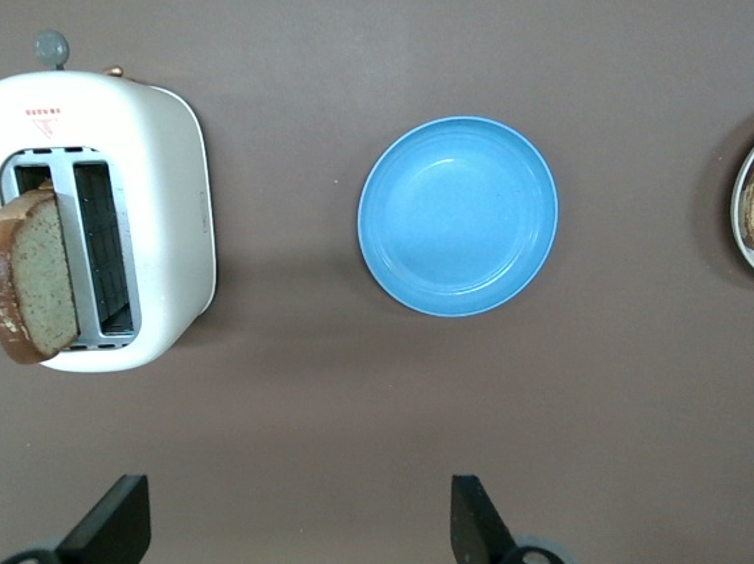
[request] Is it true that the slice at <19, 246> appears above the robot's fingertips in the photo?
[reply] yes
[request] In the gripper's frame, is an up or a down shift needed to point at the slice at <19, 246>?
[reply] up
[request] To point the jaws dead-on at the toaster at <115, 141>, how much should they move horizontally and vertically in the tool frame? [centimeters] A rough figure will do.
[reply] 14 cm to the left, 15 cm up
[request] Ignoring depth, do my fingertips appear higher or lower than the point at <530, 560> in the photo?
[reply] higher
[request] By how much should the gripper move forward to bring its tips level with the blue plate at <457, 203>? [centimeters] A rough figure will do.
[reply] 37 cm
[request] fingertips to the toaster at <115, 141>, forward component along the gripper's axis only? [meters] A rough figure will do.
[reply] 0.20 m
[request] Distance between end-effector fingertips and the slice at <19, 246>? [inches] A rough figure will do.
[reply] 10 in
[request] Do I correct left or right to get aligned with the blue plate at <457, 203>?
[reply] right
